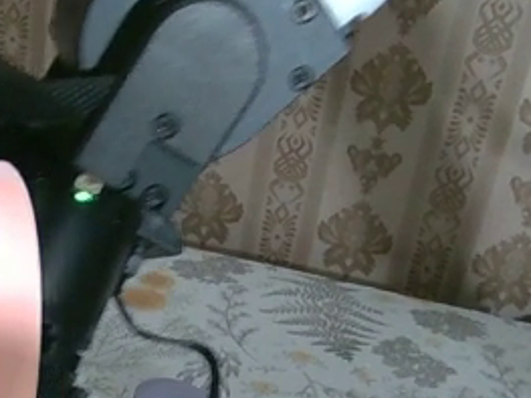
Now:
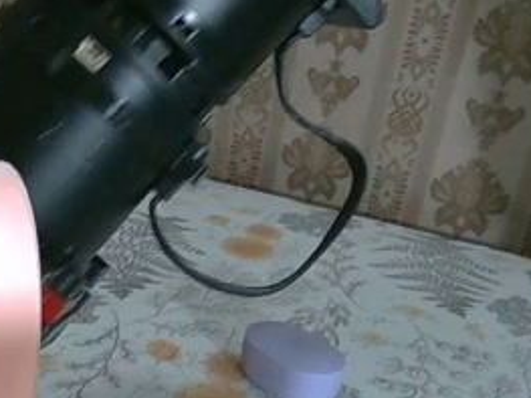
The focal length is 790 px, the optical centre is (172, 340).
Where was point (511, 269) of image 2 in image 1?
[396, 309]
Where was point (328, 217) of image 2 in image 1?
[220, 262]
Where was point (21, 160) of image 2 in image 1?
out of view
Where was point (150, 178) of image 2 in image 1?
moved
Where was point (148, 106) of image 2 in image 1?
moved
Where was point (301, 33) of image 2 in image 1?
moved
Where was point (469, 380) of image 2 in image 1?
out of view
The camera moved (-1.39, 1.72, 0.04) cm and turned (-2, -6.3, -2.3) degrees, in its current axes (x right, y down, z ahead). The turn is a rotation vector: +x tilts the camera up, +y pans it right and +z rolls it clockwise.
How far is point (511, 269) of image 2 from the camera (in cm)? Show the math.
Same point in image 1: (396, 309)
Lens distortion: small
Corrected for the turn = (396, 309) rotated by (2, 6.3, 2.3) degrees = (495, 291)
Shift in y = 291 - 269 = 22 px
Pixels from centre = 291 - 340 = -49 px
Depth = (focal length * move down - pixels from centre * move ahead) / shift = (790 * 1.72 - (-49) * 0.04) / 22 = (1358.8 - (-1.96)) / 22 = 1360.76 / 22 = 61.9 cm
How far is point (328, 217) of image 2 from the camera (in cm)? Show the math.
Same point in image 1: (220, 262)
Lens distortion: small
Corrected for the turn = (220, 262) rotated by (2, 6.3, 2.3) degrees = (312, 237)
Shift in y = 237 - 217 = 20 px
Pixels from centre = 237 - 340 = -103 px
Depth = (focal length * move down - pixels from centre * move ahead) / shift = (790 * 1.72 - (-103) * 0.04) / 20 = (1358.8 - (-4.12)) / 20 = 1362.92 / 20 = 68.1 cm
